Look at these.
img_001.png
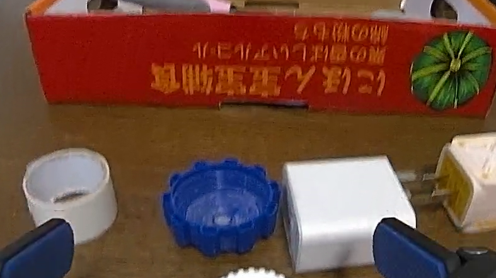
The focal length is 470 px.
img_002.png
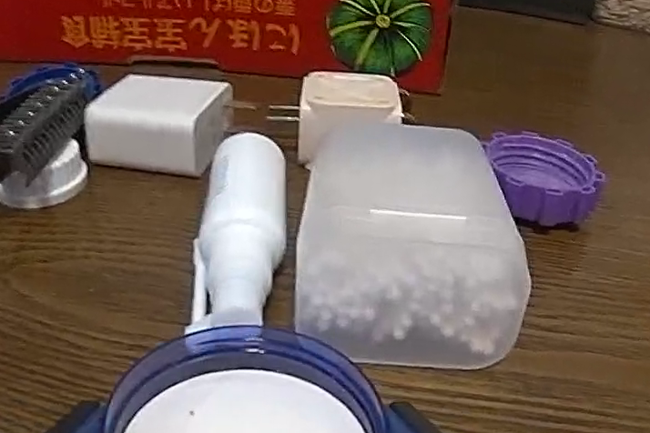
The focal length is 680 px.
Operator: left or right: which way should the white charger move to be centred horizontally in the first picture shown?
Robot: left
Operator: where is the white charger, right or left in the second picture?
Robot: left
